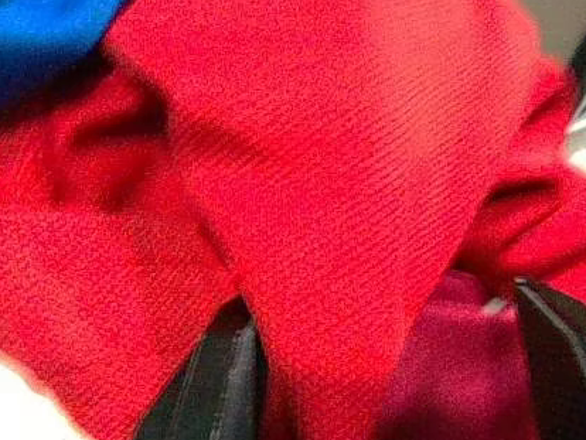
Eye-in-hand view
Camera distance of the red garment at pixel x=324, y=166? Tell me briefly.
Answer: Depth: 0.093 m.
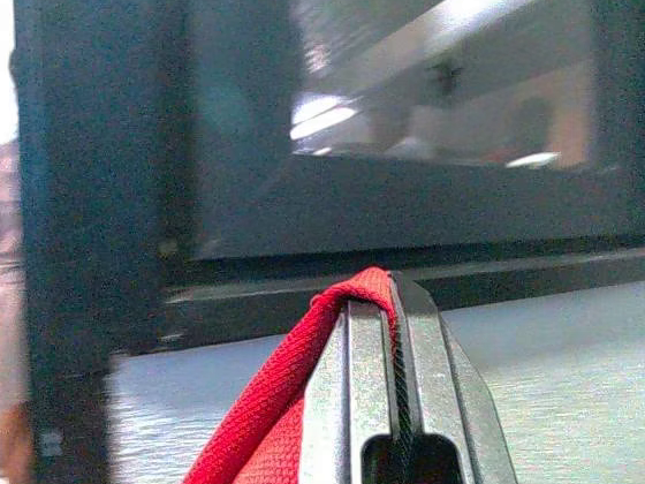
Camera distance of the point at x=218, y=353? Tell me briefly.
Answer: Depth: 0.232 m.
